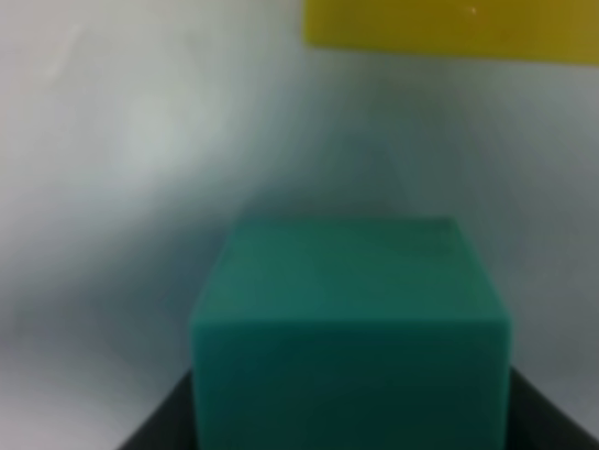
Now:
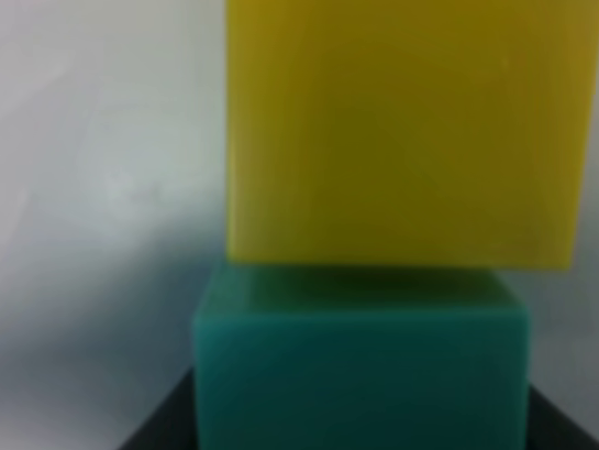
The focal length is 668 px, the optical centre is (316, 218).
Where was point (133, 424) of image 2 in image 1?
on the gripper
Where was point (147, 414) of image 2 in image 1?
on the gripper
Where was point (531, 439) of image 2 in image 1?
on the gripper
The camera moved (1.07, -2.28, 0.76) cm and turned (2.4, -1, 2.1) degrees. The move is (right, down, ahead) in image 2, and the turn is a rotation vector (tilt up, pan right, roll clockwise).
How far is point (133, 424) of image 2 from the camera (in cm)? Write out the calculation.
In image 1: it moves with the camera, so can't triangulate
Depth by eye ≈ 10.8 cm
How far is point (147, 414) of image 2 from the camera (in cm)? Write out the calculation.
In image 1: it moves with the camera, so can't triangulate
Depth by eye ≈ 11.5 cm
